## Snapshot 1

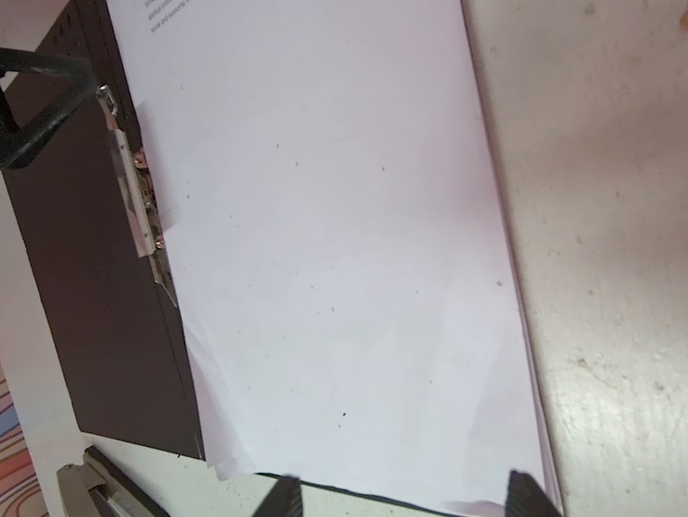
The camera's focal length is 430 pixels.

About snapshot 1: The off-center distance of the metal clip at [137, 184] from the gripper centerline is 163 millimeters left.
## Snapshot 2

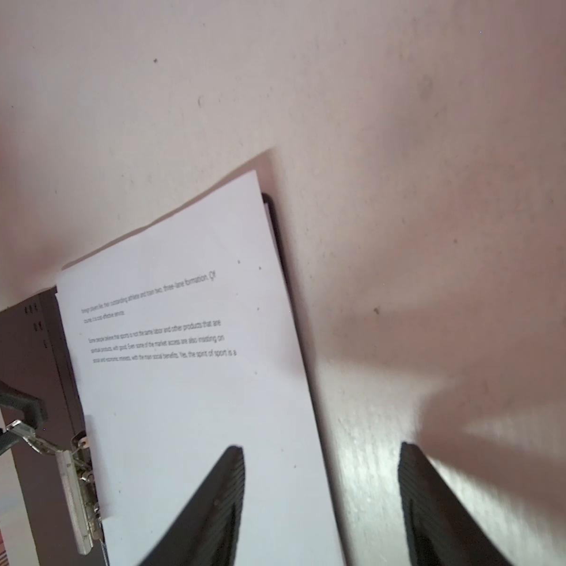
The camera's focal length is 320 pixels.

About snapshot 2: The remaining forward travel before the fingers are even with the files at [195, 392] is 57 millimeters.
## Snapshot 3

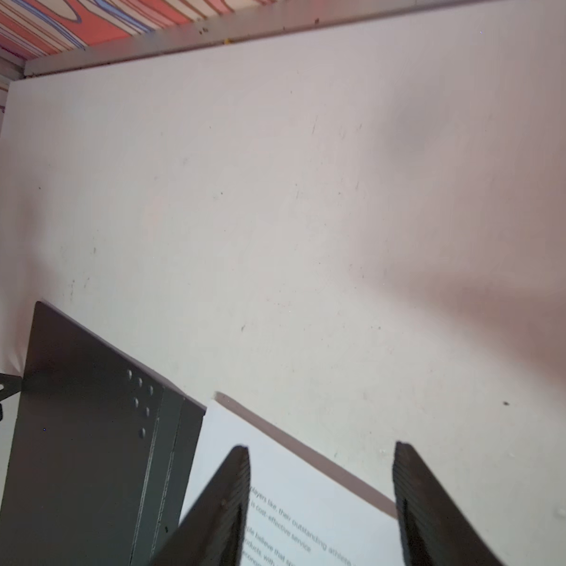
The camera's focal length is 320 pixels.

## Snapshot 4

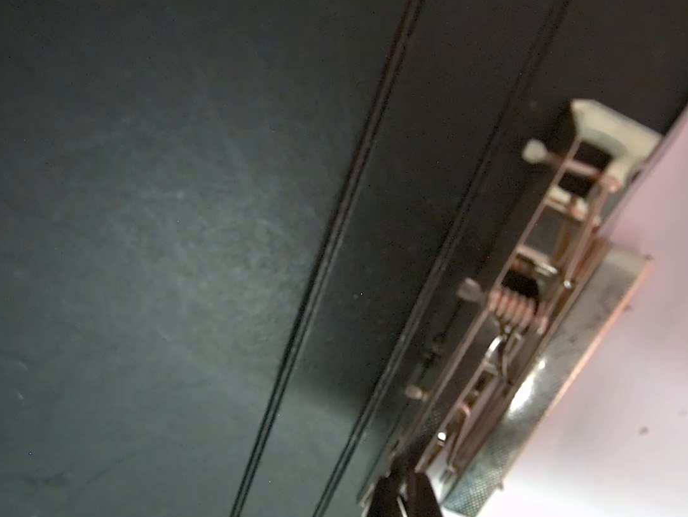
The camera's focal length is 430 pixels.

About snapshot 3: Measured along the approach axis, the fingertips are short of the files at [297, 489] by 38 millimeters.
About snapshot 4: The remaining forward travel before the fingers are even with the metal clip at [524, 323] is 5 millimeters.
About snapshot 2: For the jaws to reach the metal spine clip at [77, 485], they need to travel 171 millimeters left, 137 millimeters down and 81 millimeters forward.
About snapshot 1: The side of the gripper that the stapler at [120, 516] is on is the left.
